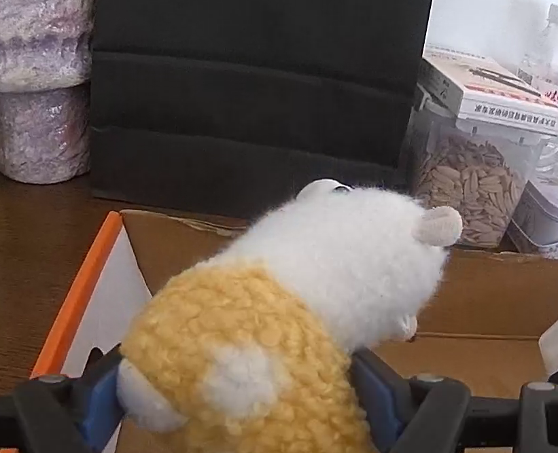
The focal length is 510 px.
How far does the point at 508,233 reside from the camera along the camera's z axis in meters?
0.450

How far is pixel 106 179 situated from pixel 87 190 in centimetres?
2.8

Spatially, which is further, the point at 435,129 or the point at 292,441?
the point at 435,129

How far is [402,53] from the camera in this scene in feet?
1.160

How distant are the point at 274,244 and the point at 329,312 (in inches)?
0.96

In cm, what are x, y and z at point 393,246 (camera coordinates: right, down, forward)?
(3.3, 0.6, 14.3)

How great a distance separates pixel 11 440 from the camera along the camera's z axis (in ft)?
0.278

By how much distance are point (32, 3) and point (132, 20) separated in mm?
81

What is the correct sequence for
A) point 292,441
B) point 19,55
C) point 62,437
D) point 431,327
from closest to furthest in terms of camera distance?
point 62,437 < point 292,441 < point 431,327 < point 19,55

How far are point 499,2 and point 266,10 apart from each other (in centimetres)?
24.7

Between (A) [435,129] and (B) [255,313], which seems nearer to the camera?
(B) [255,313]

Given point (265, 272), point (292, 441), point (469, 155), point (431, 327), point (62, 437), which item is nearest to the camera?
point (62, 437)

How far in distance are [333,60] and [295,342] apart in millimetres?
289

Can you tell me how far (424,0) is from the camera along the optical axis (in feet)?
1.084

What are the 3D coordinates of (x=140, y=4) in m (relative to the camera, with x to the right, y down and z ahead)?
(-0.102, -0.169, 0.348)

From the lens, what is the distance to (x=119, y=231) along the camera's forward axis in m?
0.264

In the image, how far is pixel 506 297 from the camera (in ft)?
1.012

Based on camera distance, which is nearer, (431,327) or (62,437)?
(62,437)

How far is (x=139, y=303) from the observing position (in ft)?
0.929

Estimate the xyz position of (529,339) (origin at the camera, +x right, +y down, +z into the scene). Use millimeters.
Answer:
(181, 80, 329)

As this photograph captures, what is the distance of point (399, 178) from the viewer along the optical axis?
43.5 cm

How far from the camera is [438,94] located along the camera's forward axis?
0.362 metres

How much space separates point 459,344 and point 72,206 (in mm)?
321
